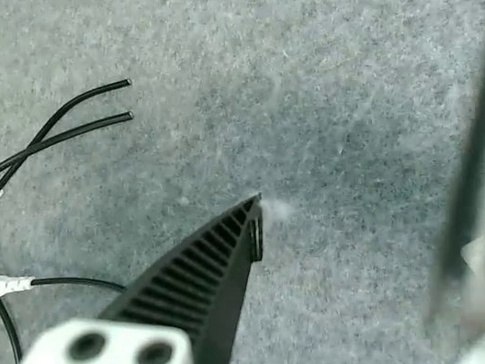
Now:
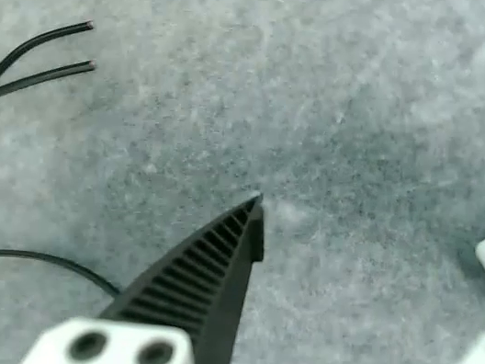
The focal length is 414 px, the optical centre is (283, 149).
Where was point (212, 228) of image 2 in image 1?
on the gripper
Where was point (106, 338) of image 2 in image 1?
on the gripper
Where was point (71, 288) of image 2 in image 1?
hidden
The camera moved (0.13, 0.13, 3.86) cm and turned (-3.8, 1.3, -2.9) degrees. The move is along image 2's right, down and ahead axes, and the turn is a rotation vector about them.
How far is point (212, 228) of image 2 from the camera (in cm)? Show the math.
In image 1: it moves with the camera, so can't triangulate
Depth by eye ~ 11.2 cm
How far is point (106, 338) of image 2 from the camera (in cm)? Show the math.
In image 1: it moves with the camera, so can't triangulate
Depth by eye ~ 7.3 cm
